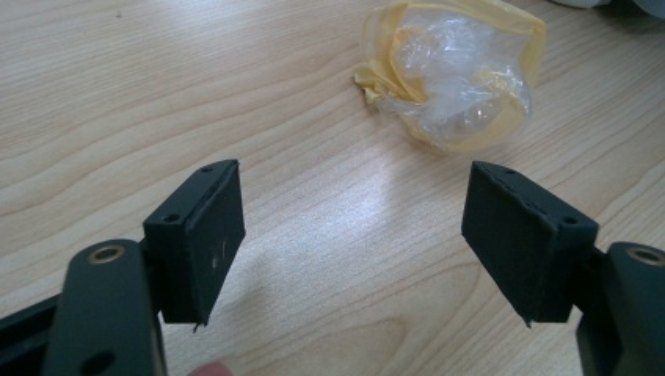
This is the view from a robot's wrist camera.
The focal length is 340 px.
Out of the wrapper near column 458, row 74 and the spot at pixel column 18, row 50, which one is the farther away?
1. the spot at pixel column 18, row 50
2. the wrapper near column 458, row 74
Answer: 1. the spot at pixel column 18, row 50
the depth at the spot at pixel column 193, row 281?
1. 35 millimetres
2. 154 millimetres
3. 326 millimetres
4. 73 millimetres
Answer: 4. 73 millimetres
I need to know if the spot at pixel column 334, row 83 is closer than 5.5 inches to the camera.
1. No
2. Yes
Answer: 1. No
